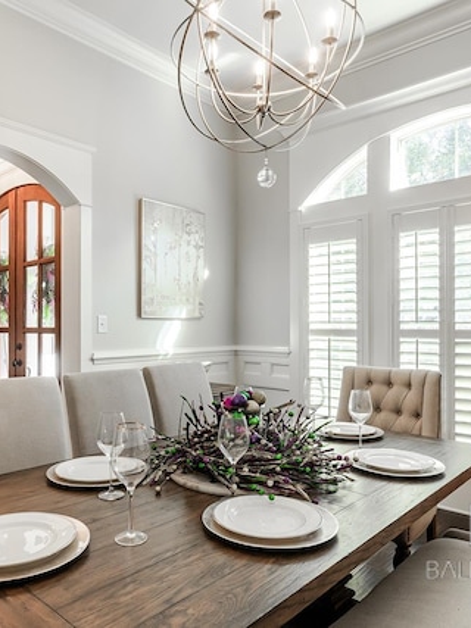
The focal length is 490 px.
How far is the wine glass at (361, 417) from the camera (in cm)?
170.6
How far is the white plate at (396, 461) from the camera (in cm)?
160.3
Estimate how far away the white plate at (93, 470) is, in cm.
153.6
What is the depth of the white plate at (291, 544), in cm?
105.9
